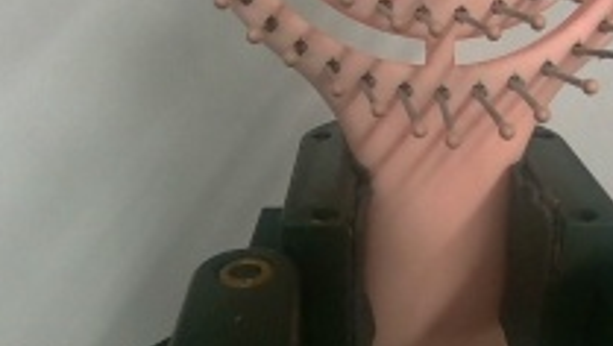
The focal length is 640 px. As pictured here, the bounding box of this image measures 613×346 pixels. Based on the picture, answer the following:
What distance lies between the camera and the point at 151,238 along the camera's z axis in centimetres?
17.7

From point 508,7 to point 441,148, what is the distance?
21mm

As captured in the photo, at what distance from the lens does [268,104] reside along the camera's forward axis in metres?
0.181

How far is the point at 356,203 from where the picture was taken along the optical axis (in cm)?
8.3

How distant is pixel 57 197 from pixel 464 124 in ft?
0.433

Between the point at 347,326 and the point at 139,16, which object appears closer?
the point at 347,326

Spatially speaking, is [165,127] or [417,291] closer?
[417,291]

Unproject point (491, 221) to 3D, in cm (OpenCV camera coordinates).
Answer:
(2.6, 0.7, 8.8)

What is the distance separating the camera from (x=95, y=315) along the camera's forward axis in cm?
17.5

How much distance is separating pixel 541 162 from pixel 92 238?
130mm

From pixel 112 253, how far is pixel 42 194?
0.085 ft

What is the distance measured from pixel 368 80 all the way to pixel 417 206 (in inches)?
0.75

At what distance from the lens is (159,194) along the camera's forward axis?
7.04 inches

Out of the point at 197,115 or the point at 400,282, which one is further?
the point at 197,115

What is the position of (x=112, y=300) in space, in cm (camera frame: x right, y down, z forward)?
(-5.1, 3.4, 17.5)

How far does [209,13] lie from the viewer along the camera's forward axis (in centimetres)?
18.7

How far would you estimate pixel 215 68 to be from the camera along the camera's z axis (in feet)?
0.603

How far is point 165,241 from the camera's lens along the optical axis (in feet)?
0.579

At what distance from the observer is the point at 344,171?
0.282 ft

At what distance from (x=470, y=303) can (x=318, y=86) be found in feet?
0.122

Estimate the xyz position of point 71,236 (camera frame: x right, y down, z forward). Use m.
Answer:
(-0.063, 0.017, 0.179)
